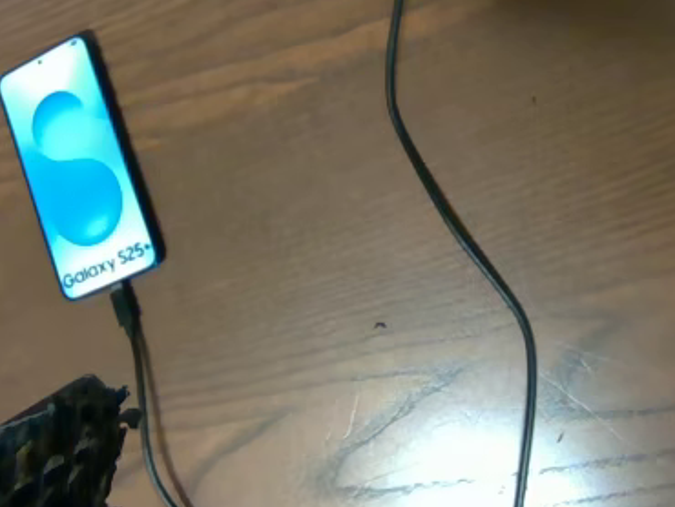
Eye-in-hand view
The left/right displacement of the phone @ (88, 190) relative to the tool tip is 188mm to the left.
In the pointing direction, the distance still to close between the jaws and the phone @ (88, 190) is 260mm.
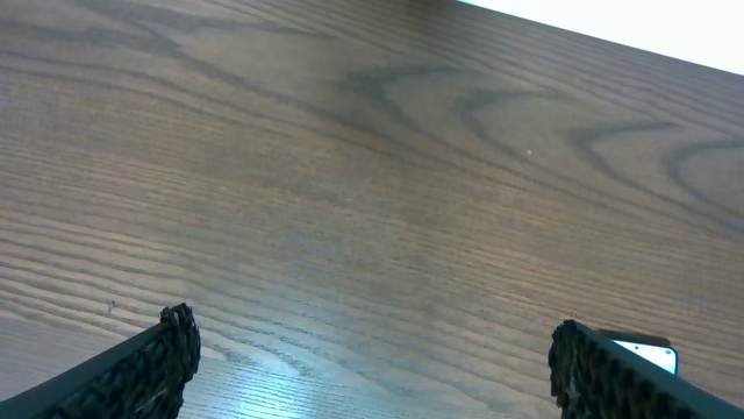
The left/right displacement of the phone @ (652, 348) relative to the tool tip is 242mm to the right.
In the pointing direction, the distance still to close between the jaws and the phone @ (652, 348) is 168mm.
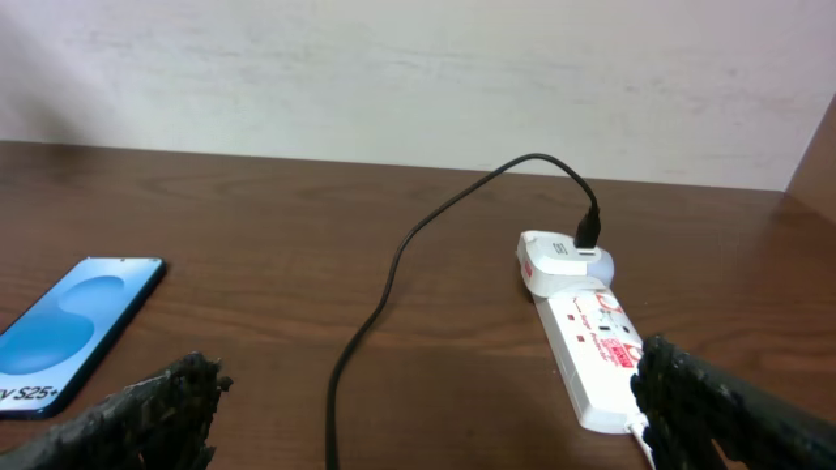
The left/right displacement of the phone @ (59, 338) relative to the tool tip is 249mm to the left.
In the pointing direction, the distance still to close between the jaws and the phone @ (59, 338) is 163mm.
